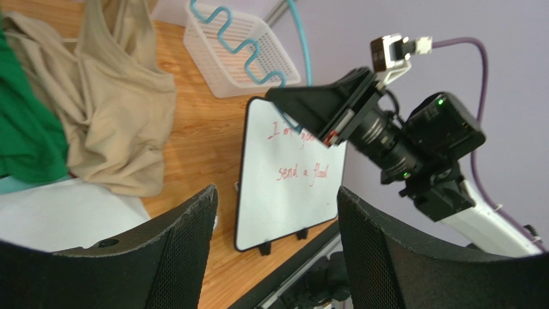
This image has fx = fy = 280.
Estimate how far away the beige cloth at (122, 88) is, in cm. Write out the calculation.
Actual size ≈ 19.4 cm
Edges: (54, 113), (166, 73)
Apparent size = √((166 - 54)² + (113 - 73)²) = 119 px
Depth = focal length × actual size / apparent size = 280 × 19.4 / 119 = 45.6 cm
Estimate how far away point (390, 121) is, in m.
0.341
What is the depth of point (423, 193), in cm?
34.6
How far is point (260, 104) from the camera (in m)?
0.522
